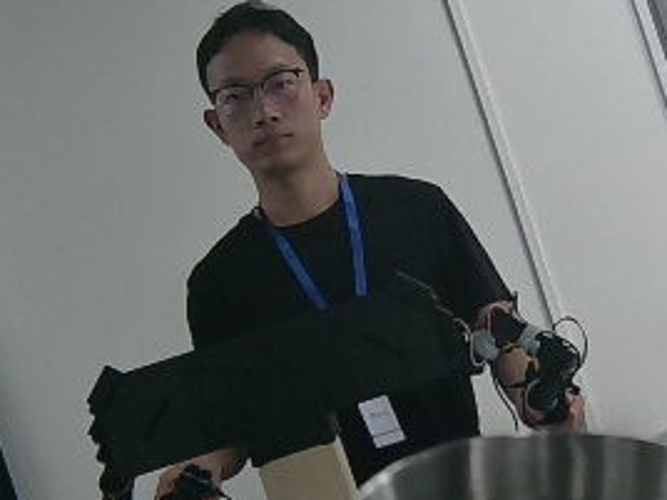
At what distance from the camera does pixel [638, 361] appear?
A) 2.61 m
B) 1.26 m
C) 0.61 m
D) 0.30 m
A
At what distance from the camera does pixel [53, 125] appear?
A) 5.17 m
B) 2.67 m
B
At what distance from the camera does pixel [105, 322] appear?
A) 2.64 m
B) 6.56 m
C) 4.16 m
A
At what distance from the camera does pixel [613, 36] appear?
A) 5.52 m
B) 2.65 m
B
At what distance from the camera does pixel [409, 339] appear?
A) 1.33 m
B) 3.34 m
C) 2.11 m
A
At what distance from the camera does pixel [618, 257] appear?
A) 1.32 m
B) 2.63 m
B
Estimate the distance from the camera to pixel [53, 262].
A) 1.54 m
B) 2.65 m
B
What's the distance between pixel [638, 361] and pixel [618, 257]?
A) 0.25 m
B) 0.51 m
C) 1.06 m
D) 2.18 m
A
